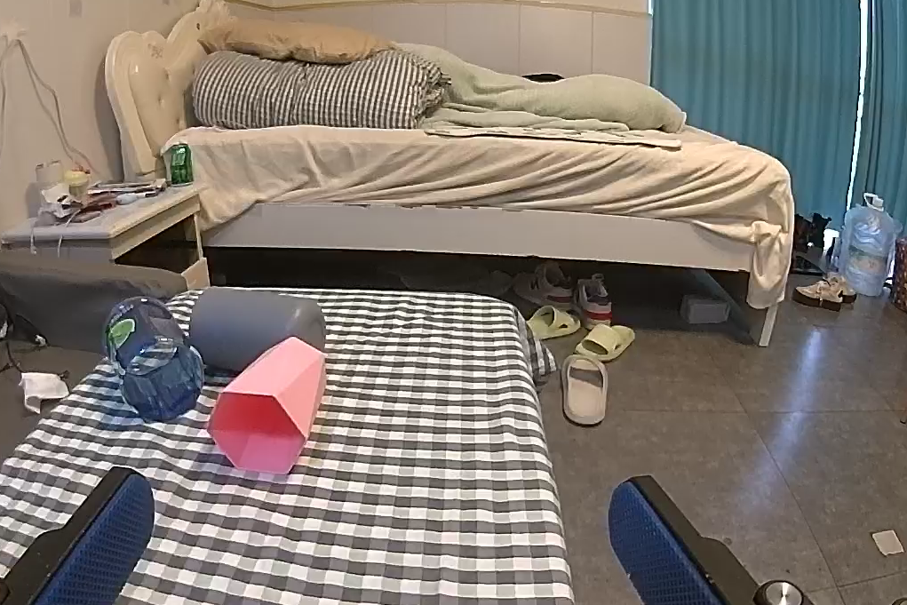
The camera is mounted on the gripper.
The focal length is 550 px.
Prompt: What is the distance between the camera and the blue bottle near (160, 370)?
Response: 38.9 centimeters from the camera.

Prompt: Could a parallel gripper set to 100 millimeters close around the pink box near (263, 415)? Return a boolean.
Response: true

